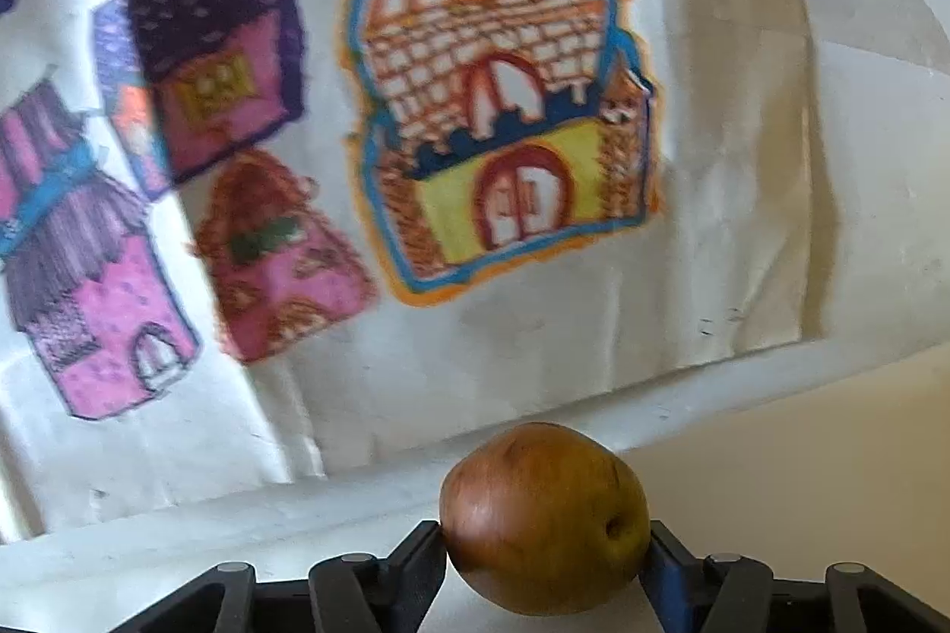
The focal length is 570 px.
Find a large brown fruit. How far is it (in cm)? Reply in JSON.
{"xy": [545, 516], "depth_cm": 11.1}
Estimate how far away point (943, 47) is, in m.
0.138
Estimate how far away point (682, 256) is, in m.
0.167
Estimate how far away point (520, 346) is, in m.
0.171
